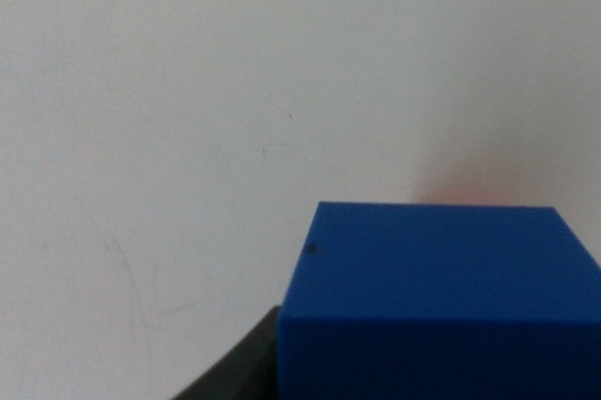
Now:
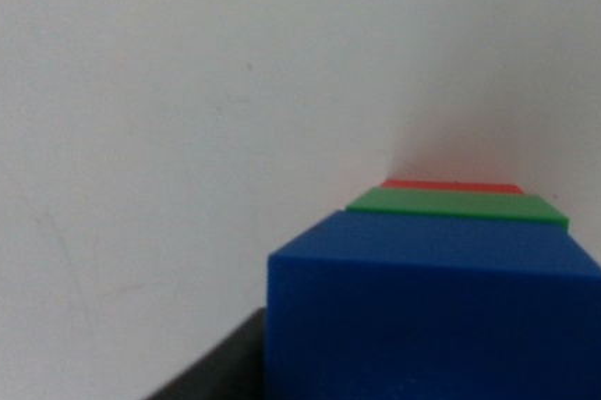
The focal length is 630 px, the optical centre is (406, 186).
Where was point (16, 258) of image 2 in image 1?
[87, 280]
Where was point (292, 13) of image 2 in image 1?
[326, 70]
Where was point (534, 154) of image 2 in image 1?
[536, 189]
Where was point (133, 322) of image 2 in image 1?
[186, 337]
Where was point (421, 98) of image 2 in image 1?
[437, 141]
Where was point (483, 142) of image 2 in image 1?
[490, 179]
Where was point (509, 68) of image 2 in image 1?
[513, 116]
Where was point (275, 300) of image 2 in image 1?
on the gripper
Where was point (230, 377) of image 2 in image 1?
on the gripper
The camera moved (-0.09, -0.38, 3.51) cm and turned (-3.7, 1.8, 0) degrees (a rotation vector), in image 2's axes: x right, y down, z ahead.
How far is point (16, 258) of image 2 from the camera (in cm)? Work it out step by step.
Same point in image 1: (87, 280)
Lens distortion: small
Corrected for the turn = (87, 280) rotated by (3.7, -1.8, 0) degrees = (64, 240)
Shift in x = 64 - 16 = 48 px
Pixels from centre = 64 - 406 = -342 px
Depth = (focal length * move right - pixels from centre * move ahead) / shift = (630 * (-0.09) - (-342) * 3.51) / 48 = (-56.7 - (-1200.42)) / 48 = 1143.72 / 48 = 23.8 cm
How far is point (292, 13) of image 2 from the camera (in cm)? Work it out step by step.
Same point in image 1: (326, 70)
Lens distortion: small
Corrected for the turn = (326, 70) rotated by (3.7, -1.8, 0) degrees = (305, 27)
Shift in y = 27 - 13 = 14 px
Pixels from centre = 27 - 186 = -159 px
Depth = (focal length * move down - pixels from centre * move ahead) / shift = (630 * (-0.38) - (-159) * 3.51) / 14 = (-239.4 - (-558.09)) / 14 = 318.69 / 14 = 22.8 cm
